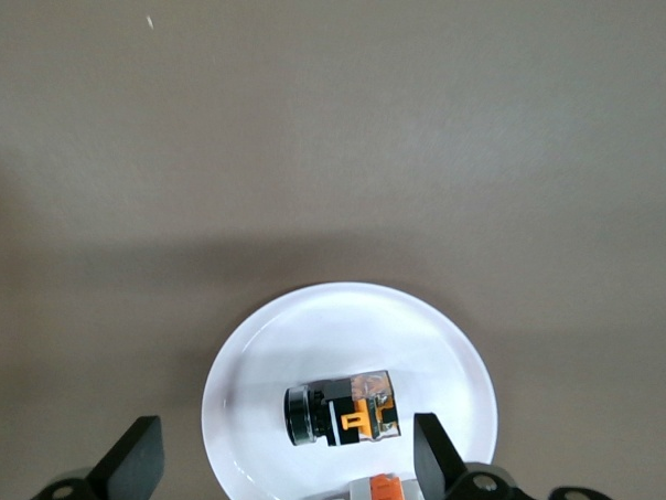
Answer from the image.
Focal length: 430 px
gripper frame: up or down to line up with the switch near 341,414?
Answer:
Move down.
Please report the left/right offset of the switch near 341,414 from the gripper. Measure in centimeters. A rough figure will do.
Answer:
Maybe 3 cm to the right.
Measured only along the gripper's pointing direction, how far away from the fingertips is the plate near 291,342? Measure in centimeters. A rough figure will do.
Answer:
11 cm forward.
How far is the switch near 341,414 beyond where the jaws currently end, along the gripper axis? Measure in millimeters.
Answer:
81 mm forward.
